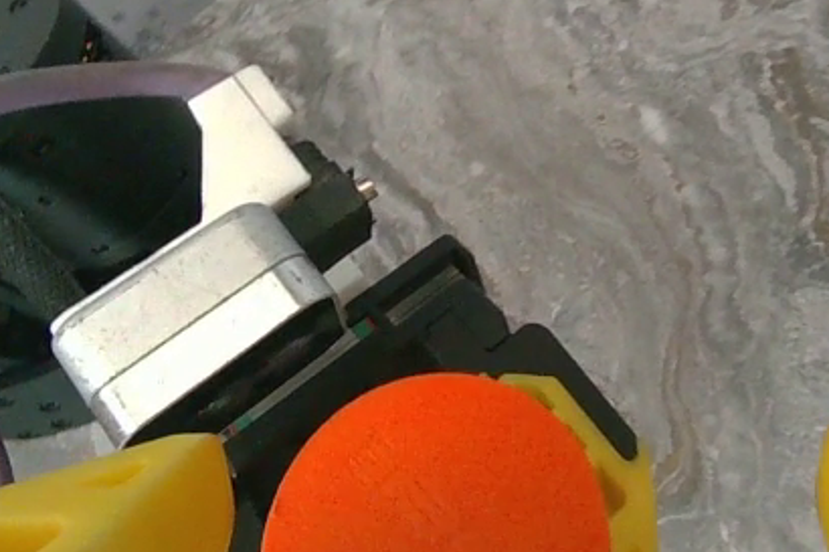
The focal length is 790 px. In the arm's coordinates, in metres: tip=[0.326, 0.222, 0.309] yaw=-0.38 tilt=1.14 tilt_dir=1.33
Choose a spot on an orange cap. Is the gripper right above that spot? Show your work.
Orange cap: at (437, 524)
Going straight down, the gripper lands at: (565, 510)
Error right in the image ≈ -0.016 m
Error up in the image ≈ -0.002 m
Image right, in the arm's axes = (cos(yaw), sin(yaw)) = (cos(-0.38), sin(-0.38)) = (0.929, -0.371)
Image up, in the arm's axes = (-sin(yaw), cos(yaw)) = (0.371, 0.929)
Move = error right × image right + error up × image up = -0.016 × (0.929, -0.371) + (-0.002) × (0.371, 0.929) = (-0.016, 0.004) m
Goal = tip + move = (0.326, 0.222) + (-0.016, 0.004) = (0.310, 0.226) m
Length of the move = √((-0.016)² + 0.004²) = 0.016 m
Lined up (within 0.02 m)? 0.016 < 0.02, so yes
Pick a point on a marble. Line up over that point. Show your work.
Marble: at (783, 124)
Going straight down, the gripper lands at: (565, 510)
Error right in the image ≈ 0.078 m
Error up in the image ≈ 0.269 m
Image right, in the arm's axes = (cos(yaw), sin(yaw)) = (cos(-0.38), sin(-0.38)) = (0.929, -0.371)
Image up, in the arm's axes = (-sin(yaw), cos(yaw)) = (0.371, 0.929)
Move = error right × image right + error up × image up = 0.078 × (0.929, -0.371) + 0.269 × (0.371, 0.929) = (0.172, 0.221) m
Goal = tip + move = (0.326, 0.222) + (0.172, 0.221) = (0.498, 0.443) m
Length of the move = √(0.172² + 0.221²) = 0.280 m
Lined up before the move (within 0.02 m)? 0.280 ≥ 0.02, so no
